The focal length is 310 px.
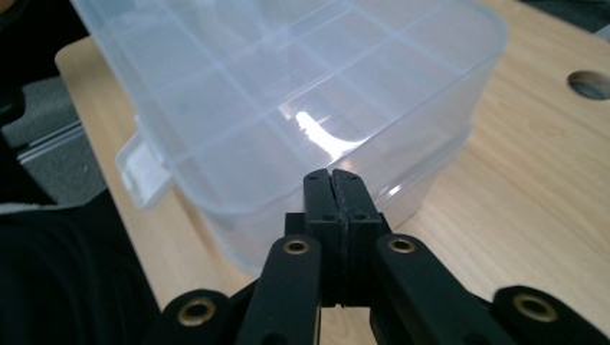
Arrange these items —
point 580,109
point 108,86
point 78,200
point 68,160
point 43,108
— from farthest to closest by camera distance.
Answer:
1. point 43,108
2. point 68,160
3. point 78,200
4. point 108,86
5. point 580,109

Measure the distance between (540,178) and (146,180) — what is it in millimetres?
369

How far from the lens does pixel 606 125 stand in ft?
1.09

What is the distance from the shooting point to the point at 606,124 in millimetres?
333

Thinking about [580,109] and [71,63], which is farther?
[71,63]

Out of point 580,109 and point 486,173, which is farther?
point 580,109

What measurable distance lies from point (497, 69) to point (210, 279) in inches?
16.13

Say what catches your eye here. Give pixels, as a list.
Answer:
- box wall (288, 92)

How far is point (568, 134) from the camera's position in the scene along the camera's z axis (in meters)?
0.33

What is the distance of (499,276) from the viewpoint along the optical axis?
26.3 cm

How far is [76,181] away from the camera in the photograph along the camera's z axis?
111.2cm

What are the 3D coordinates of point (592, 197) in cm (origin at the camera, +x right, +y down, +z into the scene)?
(27.0, 2.4, 29.2)

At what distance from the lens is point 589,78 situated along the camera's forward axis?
1.228 ft

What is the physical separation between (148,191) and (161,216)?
7.4 cm

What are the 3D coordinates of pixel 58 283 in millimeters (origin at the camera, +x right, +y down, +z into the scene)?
(-228, 103, 287)

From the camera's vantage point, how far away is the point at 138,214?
0.32 m

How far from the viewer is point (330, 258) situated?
81mm

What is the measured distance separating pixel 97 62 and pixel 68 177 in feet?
2.85
